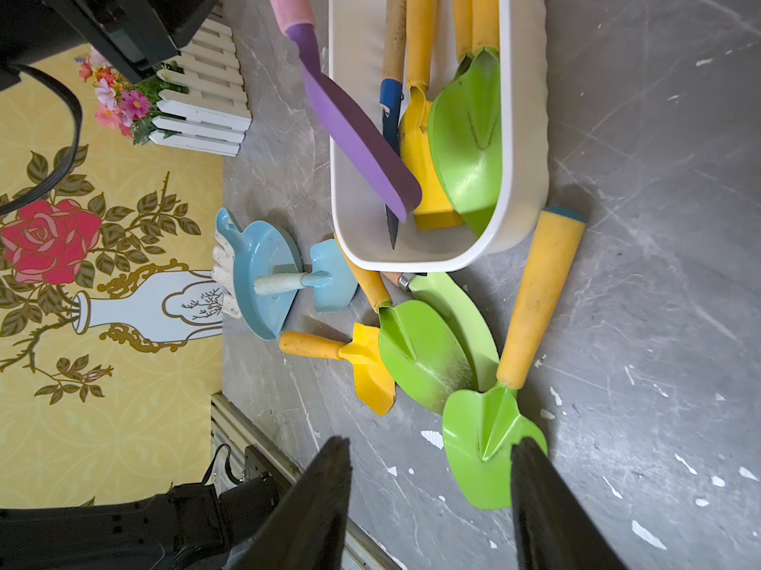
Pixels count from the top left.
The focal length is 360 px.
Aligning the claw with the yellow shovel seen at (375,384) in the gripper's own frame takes 47 mm left and 171 mm down.
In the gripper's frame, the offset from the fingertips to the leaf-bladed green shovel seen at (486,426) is 39 mm right, 111 mm down and 100 mm forward.
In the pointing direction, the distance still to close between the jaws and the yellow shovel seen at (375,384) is 192 mm.
